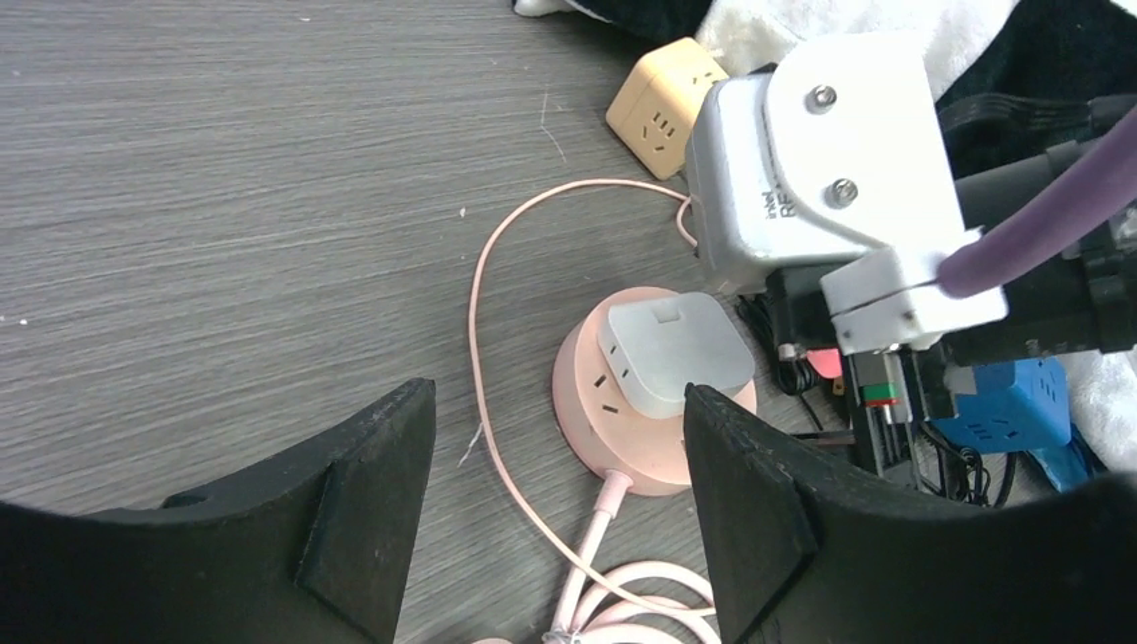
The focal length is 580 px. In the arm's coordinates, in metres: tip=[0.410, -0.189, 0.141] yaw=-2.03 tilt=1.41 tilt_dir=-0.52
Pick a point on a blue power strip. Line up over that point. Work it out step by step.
Blue power strip: pixel (1012, 419)
Spot straight below the gripper: (461, 500)
Error right in the image ~ 0.305 m
Error up in the image ~ 0.059 m
Image right, in the arm's axes = (cos(yaw), sin(yaw)) = (cos(-2.03), sin(-2.03)) = (-0.443, -0.896)
Image up, in the arm's axes = (-sin(yaw), cos(yaw)) = (0.896, -0.443)
Move = error right * image right + error up * image up = 0.305 * (-0.443, -0.896) + 0.059 * (0.896, -0.443) = (-0.082, -0.299) m
New position = tip + move = (0.410, -0.189) + (-0.082, -0.299) = (0.328, -0.488) m
Distance to move = sqrt((-0.082)**2 + (-0.299)**2) = 0.310 m
Lined up to begin with (within 0.02 m)? 0.310 >= 0.02, so no
